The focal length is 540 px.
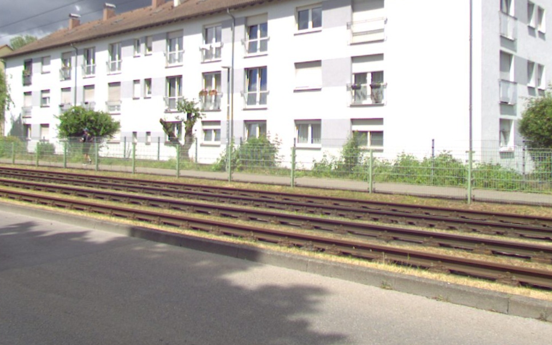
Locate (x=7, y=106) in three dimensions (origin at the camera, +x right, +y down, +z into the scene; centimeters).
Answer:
(-2261, -539, 4474)

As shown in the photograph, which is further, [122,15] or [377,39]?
[122,15]

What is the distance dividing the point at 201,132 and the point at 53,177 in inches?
450

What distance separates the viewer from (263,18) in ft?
92.6

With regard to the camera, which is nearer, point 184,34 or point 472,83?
point 472,83

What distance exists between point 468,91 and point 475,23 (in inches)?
99.8

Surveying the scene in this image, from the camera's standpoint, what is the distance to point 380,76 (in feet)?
79.3

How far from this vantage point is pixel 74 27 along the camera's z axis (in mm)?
49989

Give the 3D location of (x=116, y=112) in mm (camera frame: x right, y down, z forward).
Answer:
(-11168, -4089, 37480)

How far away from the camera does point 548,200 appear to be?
12.3 meters

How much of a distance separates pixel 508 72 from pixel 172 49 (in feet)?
64.2

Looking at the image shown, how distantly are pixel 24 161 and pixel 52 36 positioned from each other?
83.2 feet

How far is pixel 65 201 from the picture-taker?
12.0m

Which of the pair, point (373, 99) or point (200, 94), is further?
point (200, 94)

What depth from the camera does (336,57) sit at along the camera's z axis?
25.1m

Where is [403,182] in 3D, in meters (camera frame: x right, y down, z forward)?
(3.75, 0.25, 16.30)

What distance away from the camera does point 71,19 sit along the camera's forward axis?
165 feet

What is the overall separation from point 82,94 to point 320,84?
868 inches

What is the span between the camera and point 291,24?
26.8m

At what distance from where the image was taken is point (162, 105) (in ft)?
111

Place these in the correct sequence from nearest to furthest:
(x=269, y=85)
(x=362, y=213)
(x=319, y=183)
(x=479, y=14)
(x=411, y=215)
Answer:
(x=411, y=215) < (x=362, y=213) < (x=319, y=183) < (x=479, y=14) < (x=269, y=85)

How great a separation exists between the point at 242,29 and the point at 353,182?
1483 centimetres

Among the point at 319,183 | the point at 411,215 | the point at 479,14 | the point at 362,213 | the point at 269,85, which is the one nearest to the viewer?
the point at 411,215
